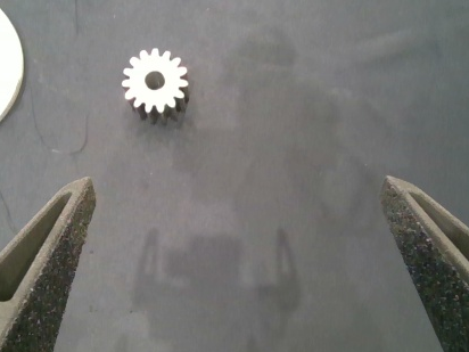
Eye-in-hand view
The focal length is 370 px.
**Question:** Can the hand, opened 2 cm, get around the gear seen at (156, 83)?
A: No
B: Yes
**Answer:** A

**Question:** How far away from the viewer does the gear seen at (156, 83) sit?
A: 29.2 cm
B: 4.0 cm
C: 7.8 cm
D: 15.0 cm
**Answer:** A

